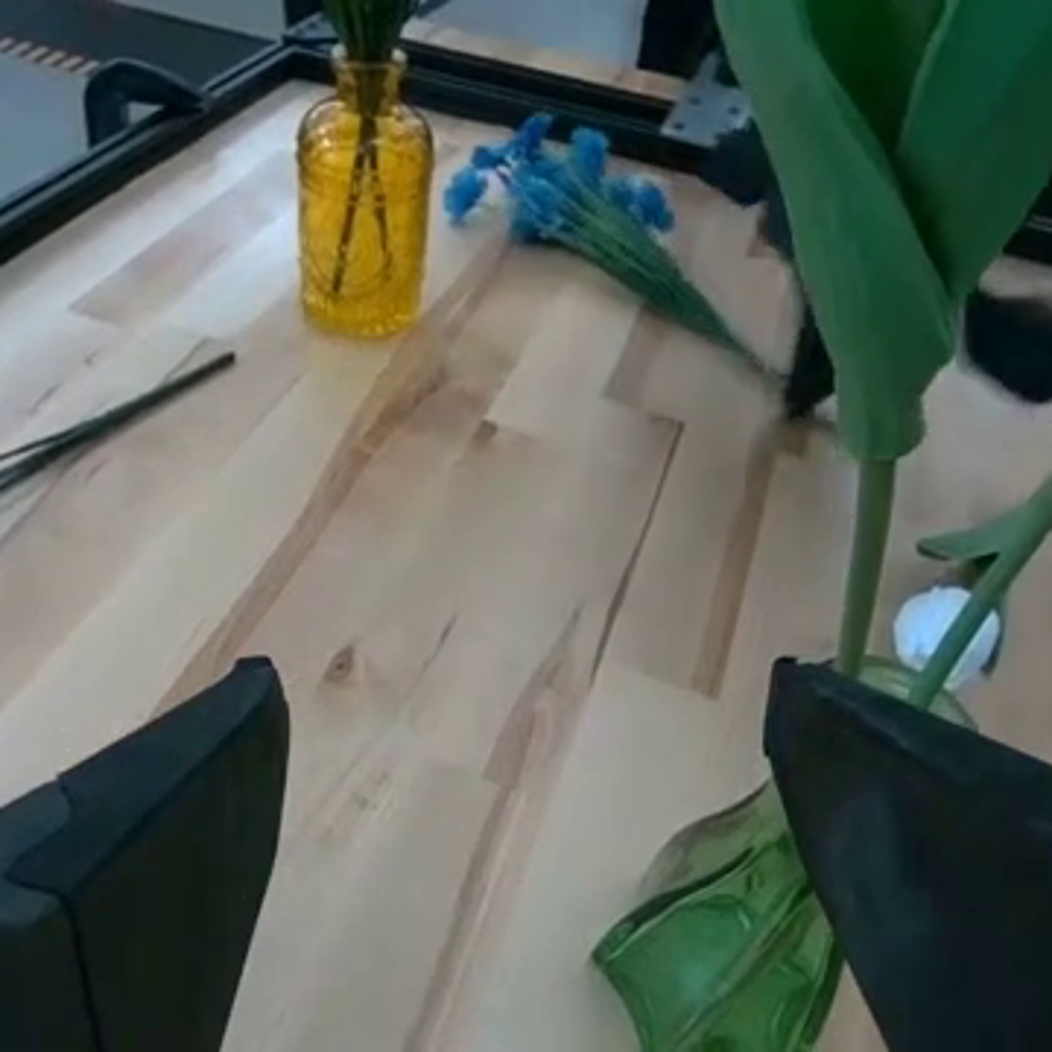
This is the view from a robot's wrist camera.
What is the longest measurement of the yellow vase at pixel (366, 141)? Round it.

12 cm

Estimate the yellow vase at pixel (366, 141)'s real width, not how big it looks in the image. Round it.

6 cm

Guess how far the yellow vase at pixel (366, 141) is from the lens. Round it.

43 cm

